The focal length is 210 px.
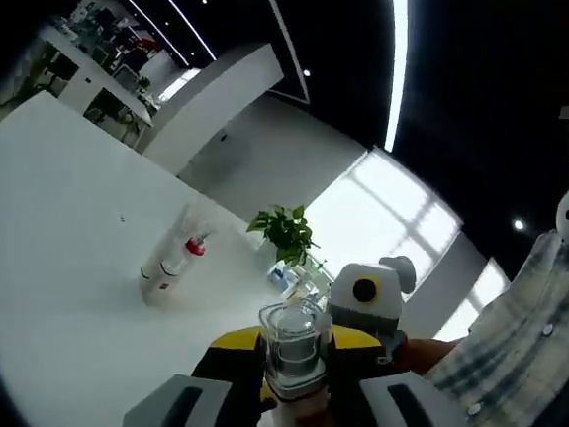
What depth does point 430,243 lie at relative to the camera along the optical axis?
2.162m

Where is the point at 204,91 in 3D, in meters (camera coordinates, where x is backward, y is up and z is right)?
(-2.139, 1.523, -0.993)

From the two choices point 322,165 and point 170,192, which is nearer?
point 170,192

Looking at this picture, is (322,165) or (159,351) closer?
(159,351)

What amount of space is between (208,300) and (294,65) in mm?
3286

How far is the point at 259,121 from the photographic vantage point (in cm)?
342.3

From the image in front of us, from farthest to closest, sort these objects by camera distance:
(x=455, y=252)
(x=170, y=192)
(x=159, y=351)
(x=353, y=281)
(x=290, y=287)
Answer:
(x=455, y=252), (x=290, y=287), (x=170, y=192), (x=159, y=351), (x=353, y=281)

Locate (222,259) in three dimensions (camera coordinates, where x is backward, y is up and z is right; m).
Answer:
(-0.734, -0.164, -0.231)

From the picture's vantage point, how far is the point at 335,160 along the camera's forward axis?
283.7cm

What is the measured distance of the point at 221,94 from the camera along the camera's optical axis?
7.582ft

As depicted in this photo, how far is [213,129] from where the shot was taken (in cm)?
261.9

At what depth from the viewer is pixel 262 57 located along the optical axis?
223.3 centimetres

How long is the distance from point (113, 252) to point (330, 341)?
1.333 ft

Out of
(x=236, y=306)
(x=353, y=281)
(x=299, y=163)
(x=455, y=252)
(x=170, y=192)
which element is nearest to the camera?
(x=353, y=281)

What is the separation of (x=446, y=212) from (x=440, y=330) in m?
1.559

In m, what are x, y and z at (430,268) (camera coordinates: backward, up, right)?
(-2.065, -0.650, 1.816)

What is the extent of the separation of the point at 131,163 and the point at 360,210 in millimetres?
2477

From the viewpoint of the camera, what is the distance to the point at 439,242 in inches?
83.73

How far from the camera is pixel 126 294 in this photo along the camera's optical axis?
253 mm

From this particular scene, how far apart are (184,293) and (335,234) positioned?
2.313 metres

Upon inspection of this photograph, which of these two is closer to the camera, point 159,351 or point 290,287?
point 159,351

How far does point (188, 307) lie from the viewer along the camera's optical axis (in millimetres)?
369

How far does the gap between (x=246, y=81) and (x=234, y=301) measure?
9.085 feet
